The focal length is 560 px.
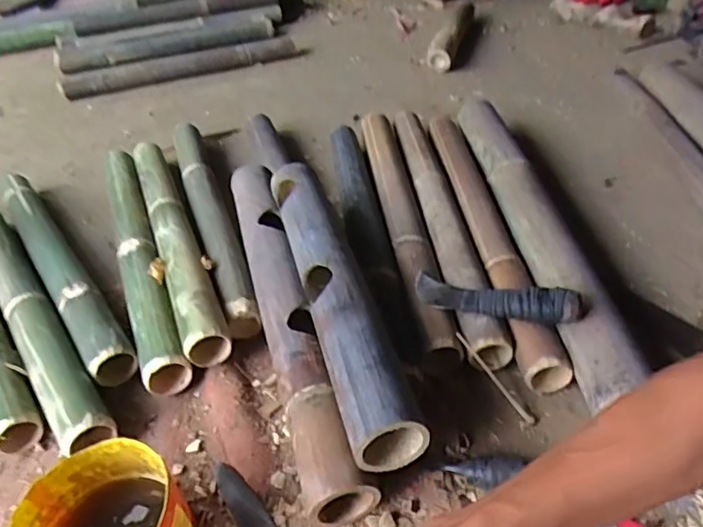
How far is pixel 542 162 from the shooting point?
98.6cm

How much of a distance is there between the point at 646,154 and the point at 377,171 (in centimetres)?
48.5

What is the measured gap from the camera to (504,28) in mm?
1579

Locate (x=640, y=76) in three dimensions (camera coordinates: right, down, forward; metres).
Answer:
(0.565, -0.367, 1.100)

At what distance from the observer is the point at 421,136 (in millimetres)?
1089

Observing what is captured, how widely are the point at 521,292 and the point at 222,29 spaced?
1.52 metres

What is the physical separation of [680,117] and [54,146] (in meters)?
1.32

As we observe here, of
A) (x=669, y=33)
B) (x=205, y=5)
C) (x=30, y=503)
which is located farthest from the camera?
(x=205, y=5)

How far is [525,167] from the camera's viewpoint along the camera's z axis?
0.92 meters

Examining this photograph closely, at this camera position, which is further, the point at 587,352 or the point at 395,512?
the point at 587,352

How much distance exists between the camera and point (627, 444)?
327mm

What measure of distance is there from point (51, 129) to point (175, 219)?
73.2 centimetres

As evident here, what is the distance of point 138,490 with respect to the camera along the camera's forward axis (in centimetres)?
58.0

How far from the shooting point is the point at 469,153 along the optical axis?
1056 millimetres

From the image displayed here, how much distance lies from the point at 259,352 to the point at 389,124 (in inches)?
24.80

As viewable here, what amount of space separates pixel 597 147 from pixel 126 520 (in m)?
0.97

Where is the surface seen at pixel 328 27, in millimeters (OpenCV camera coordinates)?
(-85, -853, 2033)

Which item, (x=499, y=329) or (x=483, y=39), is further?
(x=483, y=39)

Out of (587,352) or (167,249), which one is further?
(167,249)

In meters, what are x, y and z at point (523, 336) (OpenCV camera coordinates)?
(0.209, 0.088, 0.680)

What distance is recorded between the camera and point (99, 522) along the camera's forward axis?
561 mm

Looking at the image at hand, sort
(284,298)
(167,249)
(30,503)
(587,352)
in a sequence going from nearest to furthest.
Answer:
1. (30,503)
2. (587,352)
3. (284,298)
4. (167,249)

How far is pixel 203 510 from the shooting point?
1.955 feet
